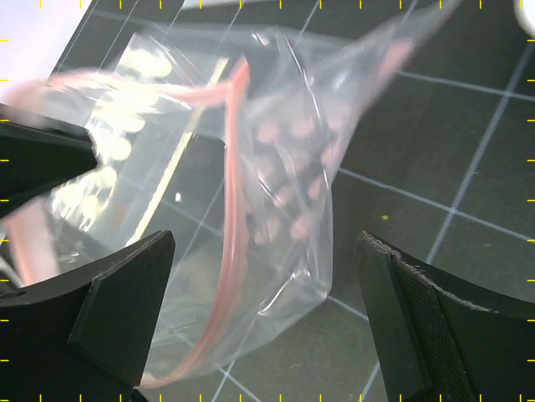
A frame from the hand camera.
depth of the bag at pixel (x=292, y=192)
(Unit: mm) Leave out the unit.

299

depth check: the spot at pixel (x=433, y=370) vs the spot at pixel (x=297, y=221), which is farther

spot at pixel (x=297, y=221)

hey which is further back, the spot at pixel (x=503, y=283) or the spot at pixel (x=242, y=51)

spot at pixel (x=242, y=51)

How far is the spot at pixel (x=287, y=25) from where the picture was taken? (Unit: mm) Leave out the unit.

375

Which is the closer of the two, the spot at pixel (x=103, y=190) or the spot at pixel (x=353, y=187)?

spot at pixel (x=353, y=187)

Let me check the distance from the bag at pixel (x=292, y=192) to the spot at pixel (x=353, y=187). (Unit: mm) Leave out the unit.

55

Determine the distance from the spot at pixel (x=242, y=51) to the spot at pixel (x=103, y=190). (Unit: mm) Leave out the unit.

246

